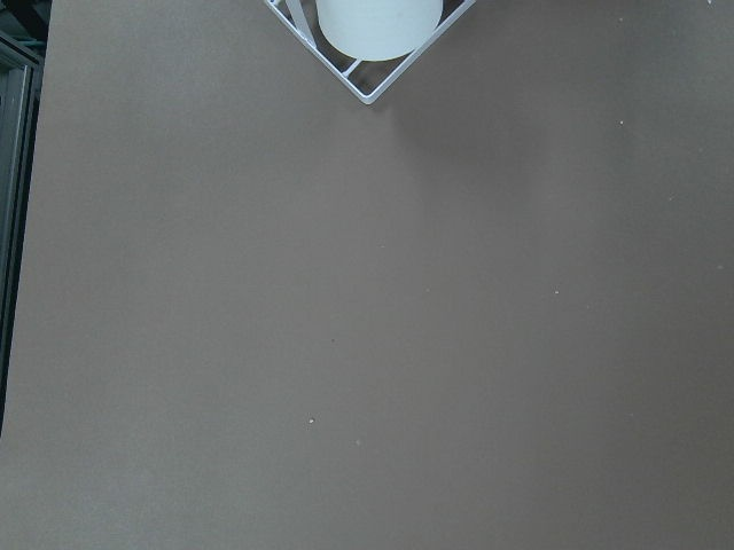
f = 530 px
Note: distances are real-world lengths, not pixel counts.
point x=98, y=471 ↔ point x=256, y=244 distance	0.199 meters
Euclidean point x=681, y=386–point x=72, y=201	0.450 meters
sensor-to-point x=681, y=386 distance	0.362 meters
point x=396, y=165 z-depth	0.377 meters
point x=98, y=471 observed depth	0.382 meters
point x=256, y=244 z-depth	0.381 meters
